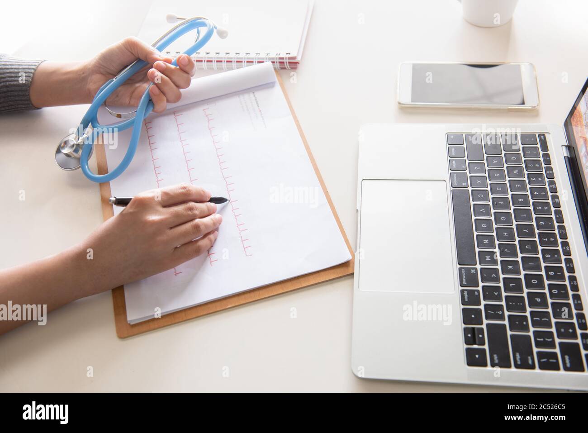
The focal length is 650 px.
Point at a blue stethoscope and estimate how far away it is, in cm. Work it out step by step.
Pixel: (90, 125)
Opposite edges: (69, 169), (202, 17)
Span in the image = √((202 − 69)² + (169 − 17)²) = 202 px
True span ≈ 22.4 cm
Distance = focal length × true span ÷ span in the image = 650 × 22.4 ÷ 202 = 72.1 cm
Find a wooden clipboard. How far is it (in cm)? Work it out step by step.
Pixel: (229, 299)
Opposite edges: (114, 292), (344, 231)
Span in the image = √((344 − 114)² + (292 − 231)²) = 238 px
True span ≈ 23.1 cm
Distance = focal length × true span ÷ span in the image = 650 × 23.1 ÷ 238 = 63.1 cm
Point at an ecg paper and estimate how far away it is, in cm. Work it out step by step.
Pixel: (241, 173)
Opposite edges: (227, 73), (237, 292)
Span in the image = √((237 − 227)² + (292 − 73)²) = 219 px
True span ≈ 23.3 cm
Distance = focal length × true span ÷ span in the image = 650 × 23.3 ÷ 219 = 69.2 cm
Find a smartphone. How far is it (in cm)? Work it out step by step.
Pixel: (468, 85)
Opposite edges: (398, 83), (535, 86)
Span in the image = √((535 − 398)² + (86 − 83)²) = 137 px
True span ≈ 15.6 cm
Distance = focal length × true span ÷ span in the image = 650 × 15.6 ÷ 137 = 74.0 cm
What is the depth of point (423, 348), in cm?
57.9
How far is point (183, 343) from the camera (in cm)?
61.2
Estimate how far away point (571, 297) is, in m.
0.589
